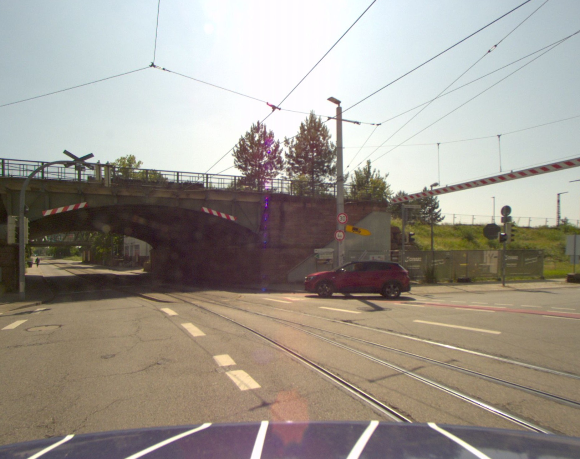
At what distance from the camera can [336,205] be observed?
2280 centimetres

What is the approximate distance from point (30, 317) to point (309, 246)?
15510 millimetres

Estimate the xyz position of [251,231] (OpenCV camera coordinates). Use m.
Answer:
(-2.62, 0.19, 21.25)

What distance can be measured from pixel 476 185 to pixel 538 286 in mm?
10773

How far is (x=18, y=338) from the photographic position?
6.82 metres

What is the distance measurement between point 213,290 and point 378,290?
30.9ft

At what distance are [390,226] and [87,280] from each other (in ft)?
81.9

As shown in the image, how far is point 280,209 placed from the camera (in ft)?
70.1

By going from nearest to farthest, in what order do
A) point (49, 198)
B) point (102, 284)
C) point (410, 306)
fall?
point (410, 306), point (49, 198), point (102, 284)

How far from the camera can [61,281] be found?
84.8 ft

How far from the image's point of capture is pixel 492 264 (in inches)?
843

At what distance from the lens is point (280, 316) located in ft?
29.6

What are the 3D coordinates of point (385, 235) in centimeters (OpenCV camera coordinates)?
(678, 50, 2400)

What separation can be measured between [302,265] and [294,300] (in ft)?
27.3

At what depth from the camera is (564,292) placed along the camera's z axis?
16160mm

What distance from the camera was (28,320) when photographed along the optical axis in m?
9.32

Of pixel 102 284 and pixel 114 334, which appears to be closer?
pixel 114 334

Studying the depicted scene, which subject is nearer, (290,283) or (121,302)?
(121,302)

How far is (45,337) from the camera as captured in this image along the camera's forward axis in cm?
705

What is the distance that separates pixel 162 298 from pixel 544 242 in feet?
143

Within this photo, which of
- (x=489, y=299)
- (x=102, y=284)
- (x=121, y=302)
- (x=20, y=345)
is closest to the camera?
(x=20, y=345)

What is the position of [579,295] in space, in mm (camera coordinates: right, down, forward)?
(12330, 2907, 14723)

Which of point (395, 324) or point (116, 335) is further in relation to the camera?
point (395, 324)
